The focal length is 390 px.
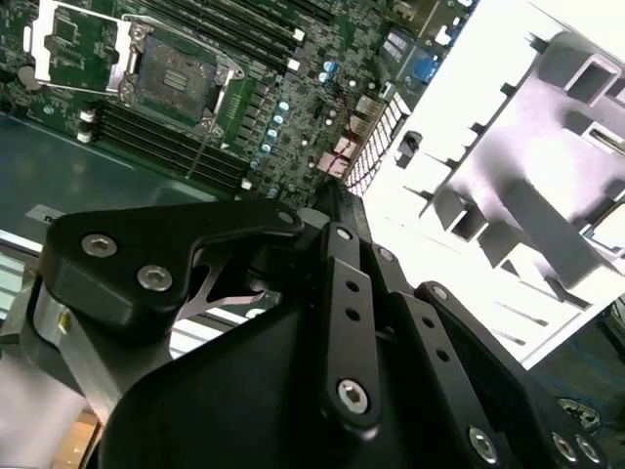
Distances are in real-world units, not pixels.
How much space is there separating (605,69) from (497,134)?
8.9 centimetres

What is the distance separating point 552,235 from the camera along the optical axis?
1.032 feet

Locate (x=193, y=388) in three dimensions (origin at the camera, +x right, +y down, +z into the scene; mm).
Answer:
(-19, 25, 62)

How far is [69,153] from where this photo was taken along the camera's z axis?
341 millimetres

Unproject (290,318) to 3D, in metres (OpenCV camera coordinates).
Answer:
(-0.005, 0.019, 0.087)

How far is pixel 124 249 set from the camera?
0.08 m

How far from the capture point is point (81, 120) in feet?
1.14

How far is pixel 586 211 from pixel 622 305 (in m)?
1.14

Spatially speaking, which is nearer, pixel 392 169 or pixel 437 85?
pixel 437 85

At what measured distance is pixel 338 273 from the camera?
9.7cm

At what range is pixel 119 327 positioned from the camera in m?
0.07

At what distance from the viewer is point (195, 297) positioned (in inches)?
3.83

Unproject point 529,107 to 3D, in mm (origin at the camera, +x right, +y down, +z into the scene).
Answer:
(194, -109, 340)

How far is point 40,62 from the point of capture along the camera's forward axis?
0.28 m

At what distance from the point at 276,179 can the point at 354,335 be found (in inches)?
11.99

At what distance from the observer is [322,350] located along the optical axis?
7.2cm

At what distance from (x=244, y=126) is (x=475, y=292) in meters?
0.33

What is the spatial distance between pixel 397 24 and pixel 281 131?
12.8cm

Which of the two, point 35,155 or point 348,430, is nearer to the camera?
point 348,430

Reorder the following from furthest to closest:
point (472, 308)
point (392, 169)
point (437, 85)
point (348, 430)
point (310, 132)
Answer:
point (472, 308), point (310, 132), point (392, 169), point (437, 85), point (348, 430)

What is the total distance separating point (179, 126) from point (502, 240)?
332 mm

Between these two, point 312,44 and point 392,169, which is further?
point 312,44

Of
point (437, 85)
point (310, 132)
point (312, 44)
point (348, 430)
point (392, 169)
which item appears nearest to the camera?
point (348, 430)
